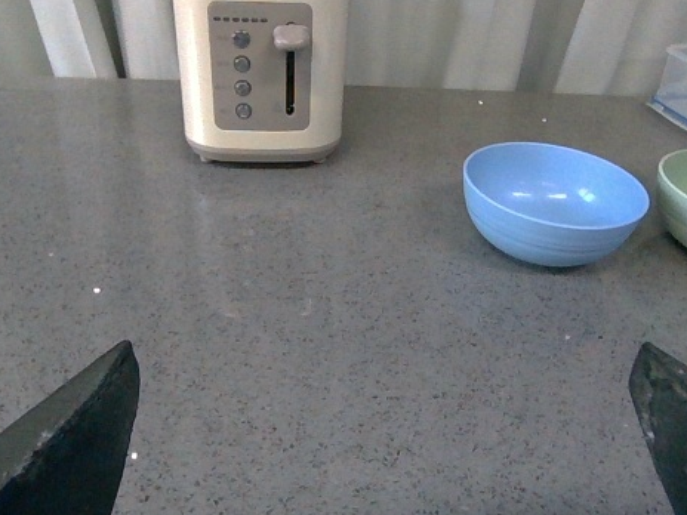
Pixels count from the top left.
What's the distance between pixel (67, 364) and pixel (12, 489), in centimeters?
30.2 centimeters

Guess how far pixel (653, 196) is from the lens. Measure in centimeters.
55.4 centimeters

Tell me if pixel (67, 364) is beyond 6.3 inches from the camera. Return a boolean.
true

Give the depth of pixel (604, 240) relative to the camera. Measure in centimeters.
40.2 centimeters

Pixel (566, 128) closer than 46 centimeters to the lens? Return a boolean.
false

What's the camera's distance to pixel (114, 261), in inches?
16.8 inches

